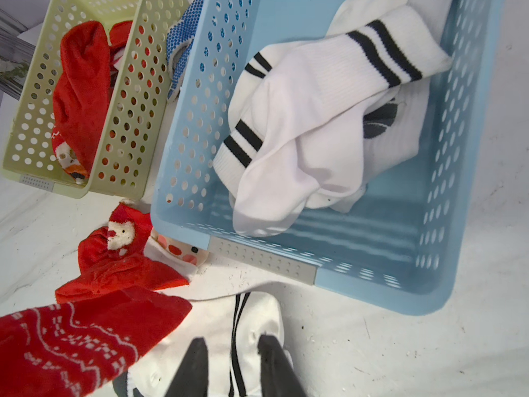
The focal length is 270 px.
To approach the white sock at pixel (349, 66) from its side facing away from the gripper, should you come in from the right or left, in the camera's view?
right
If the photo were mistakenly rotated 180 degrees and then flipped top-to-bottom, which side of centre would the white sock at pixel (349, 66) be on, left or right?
left
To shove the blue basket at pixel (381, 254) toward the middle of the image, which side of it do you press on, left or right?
right
